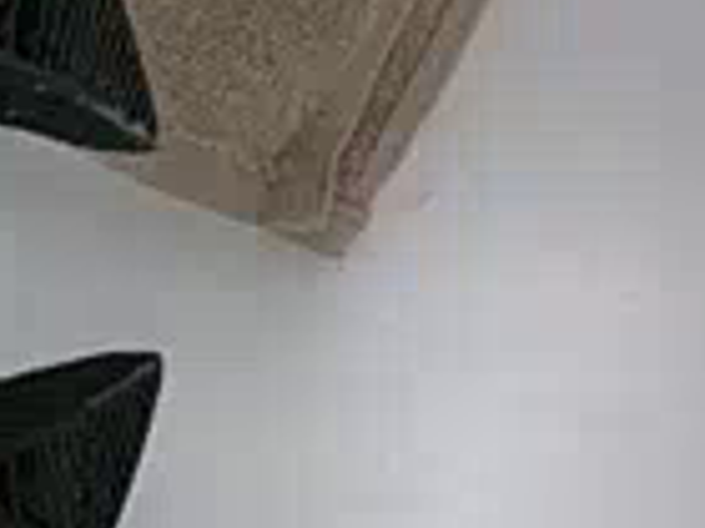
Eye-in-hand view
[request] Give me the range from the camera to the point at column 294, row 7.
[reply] 0.254 m
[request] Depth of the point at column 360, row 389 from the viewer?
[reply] 0.292 m
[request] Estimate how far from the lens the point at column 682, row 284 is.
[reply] 0.313 m
